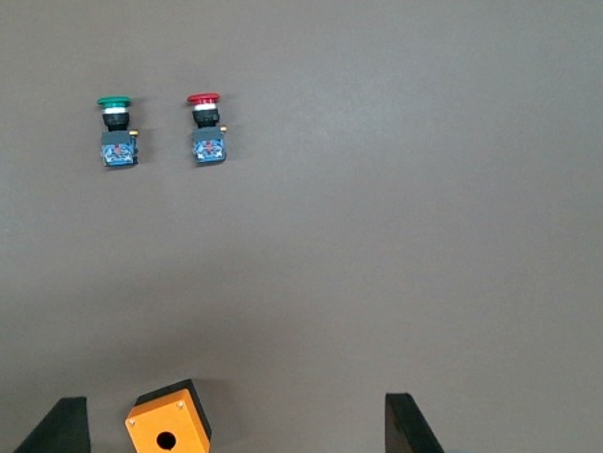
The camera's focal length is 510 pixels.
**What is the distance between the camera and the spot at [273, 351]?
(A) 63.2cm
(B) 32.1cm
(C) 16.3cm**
(A) 63.2cm

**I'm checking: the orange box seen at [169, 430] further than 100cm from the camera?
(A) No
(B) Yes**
(A) No

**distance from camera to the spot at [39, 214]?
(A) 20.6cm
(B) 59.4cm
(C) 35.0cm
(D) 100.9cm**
(B) 59.4cm

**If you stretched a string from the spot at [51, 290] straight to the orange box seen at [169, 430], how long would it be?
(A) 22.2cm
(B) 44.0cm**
(A) 22.2cm

